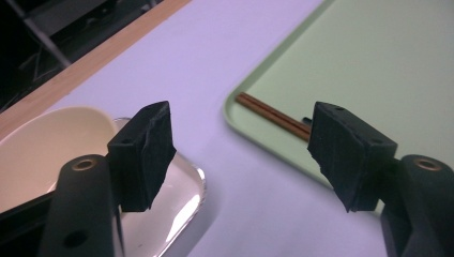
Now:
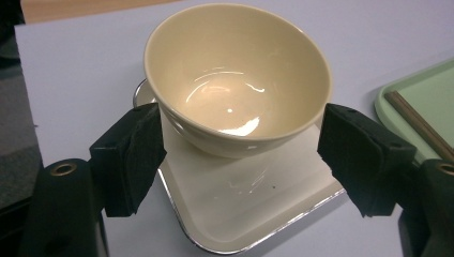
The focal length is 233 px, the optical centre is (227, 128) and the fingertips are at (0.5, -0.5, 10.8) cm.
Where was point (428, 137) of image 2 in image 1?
[278, 122]
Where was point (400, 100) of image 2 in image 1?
[247, 98]
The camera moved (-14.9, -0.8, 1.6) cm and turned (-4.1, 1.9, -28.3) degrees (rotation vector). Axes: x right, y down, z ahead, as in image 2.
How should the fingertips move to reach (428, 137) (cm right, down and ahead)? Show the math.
Same point in image 1: (278, 122)
Lens distortion: small
With the camera's turn undone = (278, 122) rotated by (4.1, -1.9, 28.3) degrees = (271, 129)
Parallax in x = 271 - 428 = -157 px
Pixels from centre = 271 - 227 = 44 px
Depth = (focal length × move right - pixels from centre × move ahead) / parallax = (233 × (-14.9) - 44 × 1.6) / (-157) = (-3471.7 - 70.4) / (-157) = -3542.1 / (-157) = 22.6 cm
Right of the camera ≈ 19.8 cm
Down from the camera ≈ 0.9 cm
From the fingertips = (right, down, depth) - fingertips = (19.8, 0.9, 22.6) - (0.5, -0.5, 10.8) = (19.3, 1.4, 11.8) cm
If I closed now, would that point be between the fingertips? no
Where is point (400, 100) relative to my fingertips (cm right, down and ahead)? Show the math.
Same point in image 1: (247, 98)
Lens distortion: small
With the camera's turn undone = (247, 98) rotated by (4.1, -1.9, 28.3) degrees = (256, 93)
Parallax in x = 256 - 400 = -144 px
Pixels from centre = 256 - 227 = 29 px
Depth = (focal length × move right - pixels from centre × move ahead) / parallax = (233 × (-14.9) - 29 × 1.6) / (-144) = (-3471.7 - 46.4) / (-144) = -3518.1 / (-144) = 24.4 cm
Right of the camera ≈ 18.4 cm
Down from the camera ≈ -3.0 cm
From the fingertips = (right, down, depth) - fingertips = (18.4, -3.0, 24.4) - (0.5, -0.5, 10.8) = (17.9, -2.5, 13.6) cm
If I closed now, would that point be between the fingertips? no
